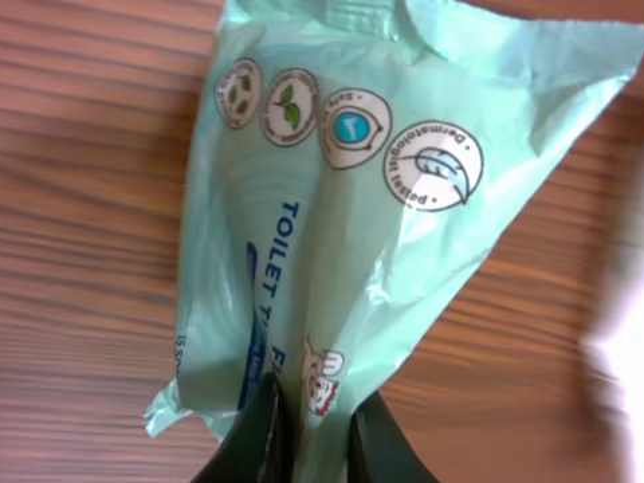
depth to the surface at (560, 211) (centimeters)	21.9
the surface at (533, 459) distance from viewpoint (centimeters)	24.1
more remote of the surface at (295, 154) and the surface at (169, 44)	surface at (169, 44)
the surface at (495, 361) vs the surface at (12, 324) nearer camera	surface at (12, 324)
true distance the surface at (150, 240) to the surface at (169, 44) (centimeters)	7.1
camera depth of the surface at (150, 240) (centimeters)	16.1
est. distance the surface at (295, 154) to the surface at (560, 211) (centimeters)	18.0
